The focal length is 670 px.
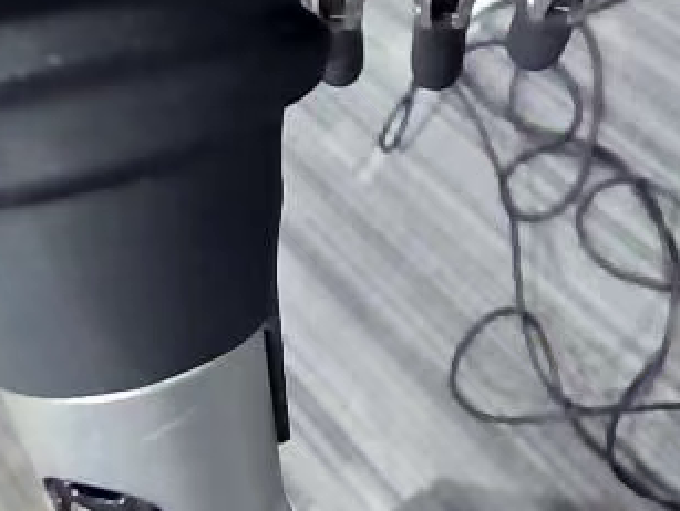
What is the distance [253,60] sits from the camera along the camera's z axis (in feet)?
0.197

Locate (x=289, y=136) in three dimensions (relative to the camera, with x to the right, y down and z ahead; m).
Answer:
(-0.057, -0.134, 0.740)

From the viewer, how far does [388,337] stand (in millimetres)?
680

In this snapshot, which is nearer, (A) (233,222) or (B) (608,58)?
(A) (233,222)

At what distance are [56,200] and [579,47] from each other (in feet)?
1.988

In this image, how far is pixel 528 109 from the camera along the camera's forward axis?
609mm

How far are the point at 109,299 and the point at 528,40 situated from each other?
0.149 metres

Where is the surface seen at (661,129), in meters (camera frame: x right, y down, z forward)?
(0.266, -0.106, 0.554)

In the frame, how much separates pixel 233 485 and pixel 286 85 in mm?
46

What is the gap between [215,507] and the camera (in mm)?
79

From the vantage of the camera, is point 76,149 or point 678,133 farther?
point 678,133

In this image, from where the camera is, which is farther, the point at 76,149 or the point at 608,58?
the point at 608,58

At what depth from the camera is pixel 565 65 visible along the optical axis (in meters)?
0.592

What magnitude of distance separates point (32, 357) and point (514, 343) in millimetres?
586

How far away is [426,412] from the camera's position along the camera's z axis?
2.167 ft

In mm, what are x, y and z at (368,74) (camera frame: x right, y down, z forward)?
(30, -190, 687)

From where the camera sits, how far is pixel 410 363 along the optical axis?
66.9 cm

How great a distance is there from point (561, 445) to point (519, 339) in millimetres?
96

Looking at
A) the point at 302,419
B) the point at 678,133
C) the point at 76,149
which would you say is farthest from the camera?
the point at 302,419

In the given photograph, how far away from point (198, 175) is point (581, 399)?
0.586m

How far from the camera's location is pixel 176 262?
63 millimetres

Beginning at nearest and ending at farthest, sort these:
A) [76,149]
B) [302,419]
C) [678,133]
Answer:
[76,149]
[678,133]
[302,419]

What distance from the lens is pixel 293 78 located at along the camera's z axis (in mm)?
67
